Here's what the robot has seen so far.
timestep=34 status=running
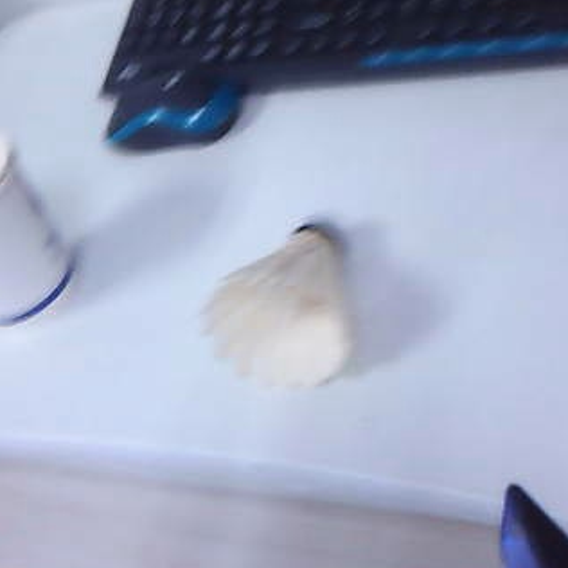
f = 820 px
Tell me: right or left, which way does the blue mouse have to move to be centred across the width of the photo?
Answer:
right
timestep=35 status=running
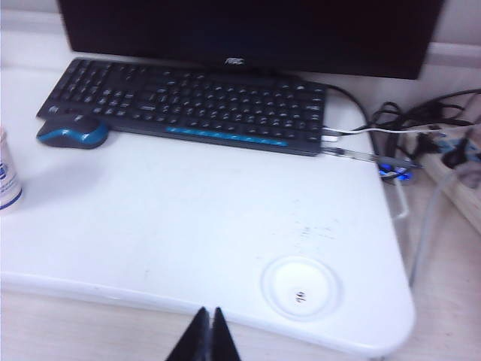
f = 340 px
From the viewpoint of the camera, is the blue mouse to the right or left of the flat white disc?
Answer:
left
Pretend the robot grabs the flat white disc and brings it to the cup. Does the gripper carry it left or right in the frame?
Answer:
left
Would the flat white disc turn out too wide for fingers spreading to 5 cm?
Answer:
yes
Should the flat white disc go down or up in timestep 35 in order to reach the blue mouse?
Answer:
up
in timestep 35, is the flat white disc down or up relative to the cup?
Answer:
down
